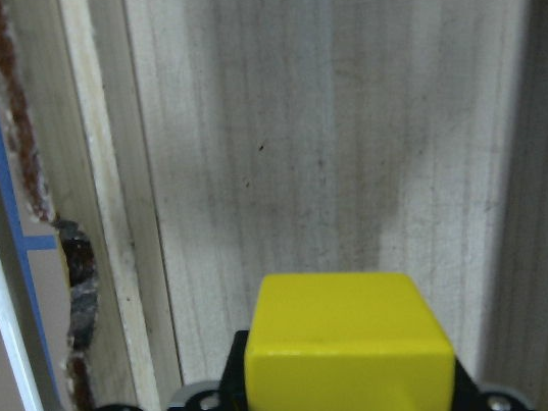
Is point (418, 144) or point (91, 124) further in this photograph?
point (418, 144)

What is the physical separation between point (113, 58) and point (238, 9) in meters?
0.050

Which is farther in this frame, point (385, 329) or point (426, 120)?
point (426, 120)

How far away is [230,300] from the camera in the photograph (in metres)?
0.220

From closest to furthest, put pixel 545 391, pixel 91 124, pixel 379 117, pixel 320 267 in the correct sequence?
pixel 91 124, pixel 379 117, pixel 320 267, pixel 545 391

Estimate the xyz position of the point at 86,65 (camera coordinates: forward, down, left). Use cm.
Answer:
(14.7, -4.2, 5.7)

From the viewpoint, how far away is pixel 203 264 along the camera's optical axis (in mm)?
213

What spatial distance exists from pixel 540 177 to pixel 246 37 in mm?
140

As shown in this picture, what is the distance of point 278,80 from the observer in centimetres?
18.8

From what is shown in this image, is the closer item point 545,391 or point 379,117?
point 379,117

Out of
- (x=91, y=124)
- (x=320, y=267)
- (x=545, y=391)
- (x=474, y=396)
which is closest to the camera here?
(x=474, y=396)

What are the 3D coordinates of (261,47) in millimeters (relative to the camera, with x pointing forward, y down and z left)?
(184, -61, 5)

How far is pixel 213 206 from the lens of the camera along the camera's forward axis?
20.4 cm

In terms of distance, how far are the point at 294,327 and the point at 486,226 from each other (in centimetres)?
13.0

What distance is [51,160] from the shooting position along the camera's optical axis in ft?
0.428

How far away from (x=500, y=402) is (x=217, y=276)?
13.2 centimetres

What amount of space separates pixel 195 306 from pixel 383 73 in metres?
0.130

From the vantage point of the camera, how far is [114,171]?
0.159m

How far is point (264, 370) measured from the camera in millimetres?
113

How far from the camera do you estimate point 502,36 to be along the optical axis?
0.184 meters

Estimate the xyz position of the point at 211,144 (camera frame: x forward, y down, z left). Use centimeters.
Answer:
(19.5, -2.5, 2.5)

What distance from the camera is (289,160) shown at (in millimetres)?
199

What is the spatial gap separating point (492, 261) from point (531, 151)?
0.175 feet
